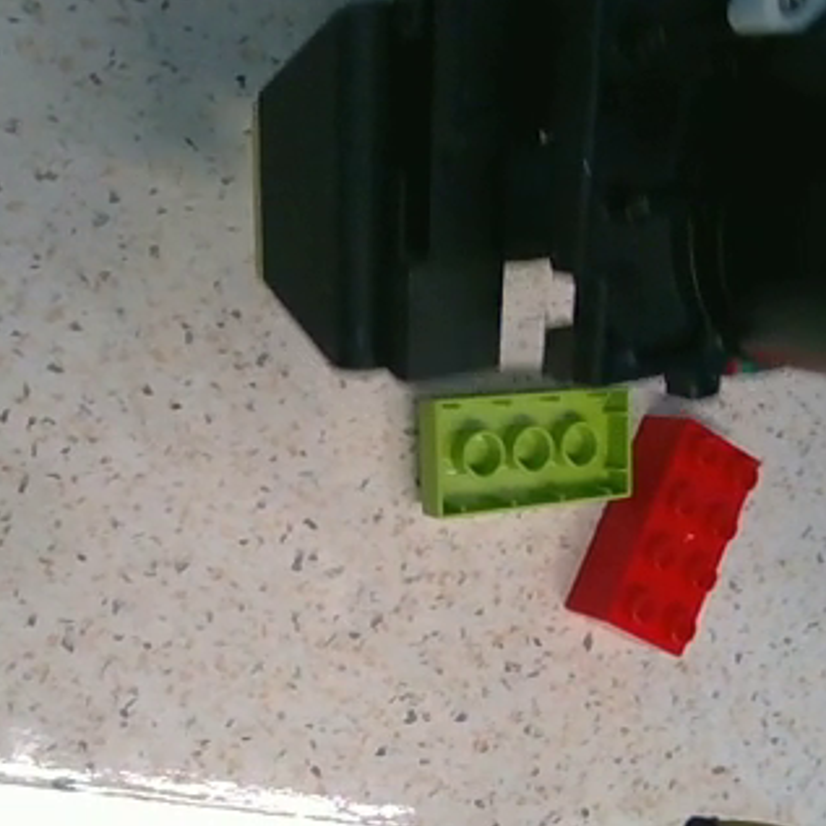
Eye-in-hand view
Q: Starting from the centre of the picture, which direction leads away from the red lego located at (663, 532), right or left?
A: left
Q: In the camera view, does sliding the long green lego located at (525, 444) away from the red lego located at (663, 532) mean moving it left or right?
A: left
